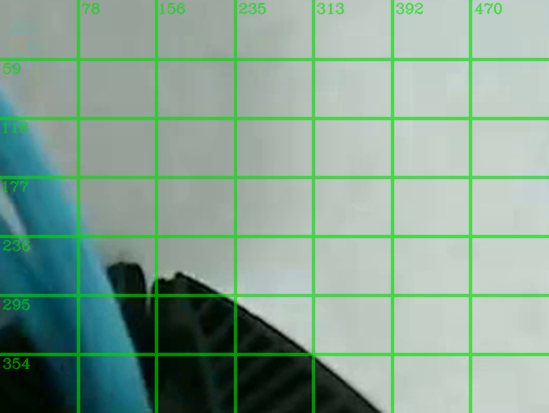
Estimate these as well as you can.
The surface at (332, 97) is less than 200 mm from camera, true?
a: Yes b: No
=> a
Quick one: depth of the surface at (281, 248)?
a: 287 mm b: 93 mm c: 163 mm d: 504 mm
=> c
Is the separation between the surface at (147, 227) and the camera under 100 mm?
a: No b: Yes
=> a
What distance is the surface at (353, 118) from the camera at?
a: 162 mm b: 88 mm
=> a
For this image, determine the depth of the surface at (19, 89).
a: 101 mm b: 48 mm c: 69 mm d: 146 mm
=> d
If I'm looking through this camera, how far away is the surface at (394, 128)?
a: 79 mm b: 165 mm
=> b
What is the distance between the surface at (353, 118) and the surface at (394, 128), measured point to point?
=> 8 mm.
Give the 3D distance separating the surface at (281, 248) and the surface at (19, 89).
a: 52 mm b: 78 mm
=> a
